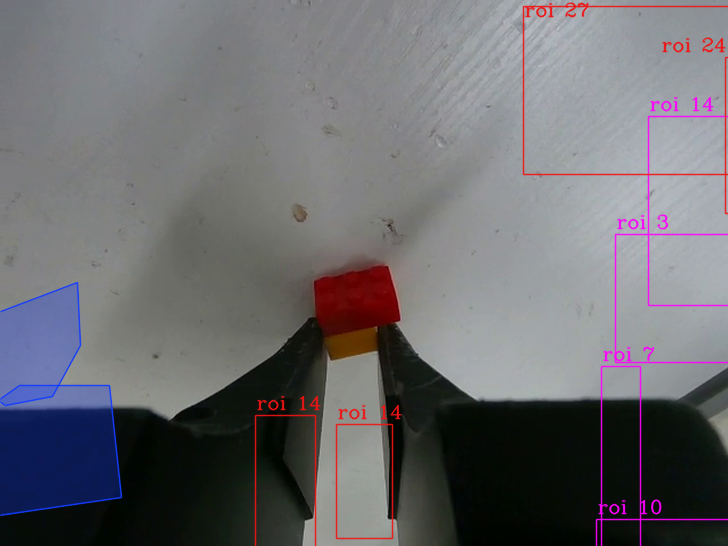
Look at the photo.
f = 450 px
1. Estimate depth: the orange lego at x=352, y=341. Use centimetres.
Roughly 13.4 centimeters.
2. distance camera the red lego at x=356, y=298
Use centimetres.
Roughly 12.9 centimeters.
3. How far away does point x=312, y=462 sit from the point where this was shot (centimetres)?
Roughly 12.8 centimeters.
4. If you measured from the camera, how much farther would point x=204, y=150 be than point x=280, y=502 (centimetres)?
Roughly 2.5 centimeters.
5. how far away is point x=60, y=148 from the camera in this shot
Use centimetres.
Roughly 10.4 centimeters.
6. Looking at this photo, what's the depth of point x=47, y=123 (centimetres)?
Roughly 10.0 centimeters.
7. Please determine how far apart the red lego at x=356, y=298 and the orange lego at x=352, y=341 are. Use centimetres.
Roughly 1.4 centimeters.
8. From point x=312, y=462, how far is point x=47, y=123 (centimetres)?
Roughly 10.9 centimeters.
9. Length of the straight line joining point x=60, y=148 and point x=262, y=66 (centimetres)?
Roughly 5.2 centimeters.
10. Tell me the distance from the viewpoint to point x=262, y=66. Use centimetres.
Roughly 10.0 centimeters.
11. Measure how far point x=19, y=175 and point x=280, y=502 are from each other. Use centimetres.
Roughly 9.7 centimeters.
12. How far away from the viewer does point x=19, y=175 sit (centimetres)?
Roughly 10.6 centimeters.
